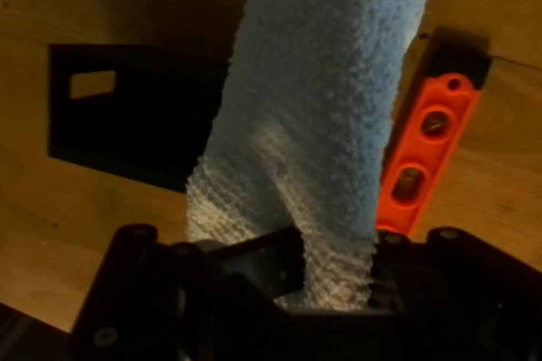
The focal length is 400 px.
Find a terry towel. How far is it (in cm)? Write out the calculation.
Location: (308, 119)
Endpoints: (220, 109), (387, 142)
Size in pixels = sqrt((387 - 220)^2 + (142 - 109)^2) = 170 px
Physical size: about 5.9 cm
Depth = focal length * physical size / size in pixels = 400 * 5.9 / 170 = 13.9 cm
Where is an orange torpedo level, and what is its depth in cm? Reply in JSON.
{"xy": [427, 151], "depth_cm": 33.6}
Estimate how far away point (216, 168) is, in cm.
15.3
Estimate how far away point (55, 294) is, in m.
0.516
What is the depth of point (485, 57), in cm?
30.8
